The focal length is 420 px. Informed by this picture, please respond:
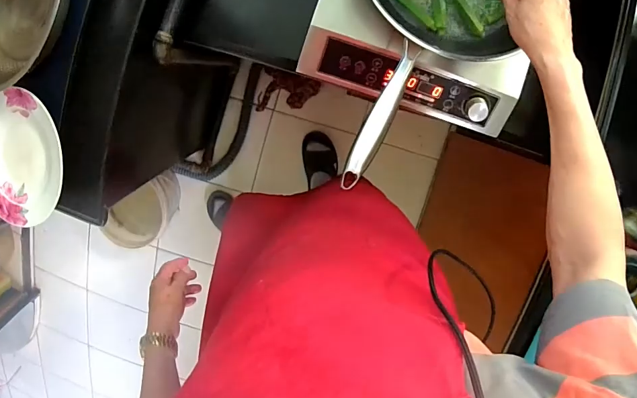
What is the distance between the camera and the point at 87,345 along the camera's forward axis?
157.8 centimetres

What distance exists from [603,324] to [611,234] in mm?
134

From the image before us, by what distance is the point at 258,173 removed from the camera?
54.91 inches

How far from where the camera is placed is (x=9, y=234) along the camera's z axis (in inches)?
53.77

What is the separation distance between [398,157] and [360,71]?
731mm

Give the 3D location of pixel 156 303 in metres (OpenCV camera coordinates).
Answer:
(-0.253, 0.165, 0.592)

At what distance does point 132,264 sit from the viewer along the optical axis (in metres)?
1.488

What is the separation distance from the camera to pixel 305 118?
135.7 centimetres

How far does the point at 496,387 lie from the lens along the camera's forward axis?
23.2 cm

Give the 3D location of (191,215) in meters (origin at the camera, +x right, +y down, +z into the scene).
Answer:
(-0.444, 0.063, 1.400)

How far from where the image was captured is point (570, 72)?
13.90 inches

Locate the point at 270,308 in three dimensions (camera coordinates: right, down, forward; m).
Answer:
(-0.046, 0.101, 0.370)

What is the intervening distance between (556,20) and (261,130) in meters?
1.116

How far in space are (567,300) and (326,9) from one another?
1.620 feet

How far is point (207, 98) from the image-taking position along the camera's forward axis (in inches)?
49.96

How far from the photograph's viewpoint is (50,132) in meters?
0.489
